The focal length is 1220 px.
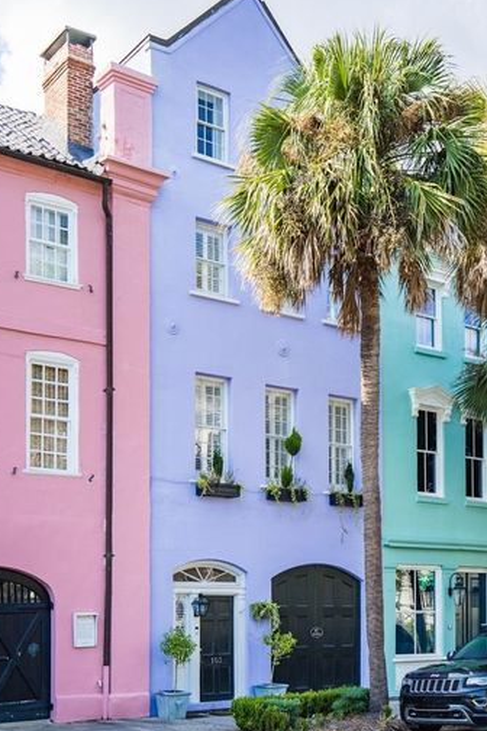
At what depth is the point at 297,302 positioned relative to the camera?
19.1 meters

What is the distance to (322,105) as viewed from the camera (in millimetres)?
18527

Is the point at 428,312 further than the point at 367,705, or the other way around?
the point at 428,312

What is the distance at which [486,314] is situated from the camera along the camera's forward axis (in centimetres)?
2242

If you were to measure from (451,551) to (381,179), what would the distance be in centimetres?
1075

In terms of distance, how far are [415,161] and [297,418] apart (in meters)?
6.42

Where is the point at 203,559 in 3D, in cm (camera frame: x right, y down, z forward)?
(-69, 335, 2138)

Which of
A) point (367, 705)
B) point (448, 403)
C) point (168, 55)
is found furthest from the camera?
point (448, 403)

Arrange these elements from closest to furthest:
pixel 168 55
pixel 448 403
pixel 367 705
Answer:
pixel 367 705, pixel 168 55, pixel 448 403

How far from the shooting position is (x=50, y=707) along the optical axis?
747 inches

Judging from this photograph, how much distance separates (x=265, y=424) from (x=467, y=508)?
6.13 m

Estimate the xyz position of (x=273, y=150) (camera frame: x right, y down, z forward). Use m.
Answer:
(0.47, -3.36, 18.93)

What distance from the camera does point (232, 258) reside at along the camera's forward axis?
22676 mm

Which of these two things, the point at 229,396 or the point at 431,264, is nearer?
the point at 431,264

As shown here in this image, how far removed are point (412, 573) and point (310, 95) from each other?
11.0 m

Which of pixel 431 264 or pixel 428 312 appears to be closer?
pixel 431 264

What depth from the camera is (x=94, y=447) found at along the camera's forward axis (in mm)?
19943

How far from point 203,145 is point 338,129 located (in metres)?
5.01

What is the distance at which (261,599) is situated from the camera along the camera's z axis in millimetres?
22268

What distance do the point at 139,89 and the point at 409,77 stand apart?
17.0 ft

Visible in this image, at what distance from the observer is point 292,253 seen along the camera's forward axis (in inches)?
719

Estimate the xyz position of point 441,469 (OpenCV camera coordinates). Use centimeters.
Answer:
(421, 220, 2630)

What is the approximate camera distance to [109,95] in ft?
68.8
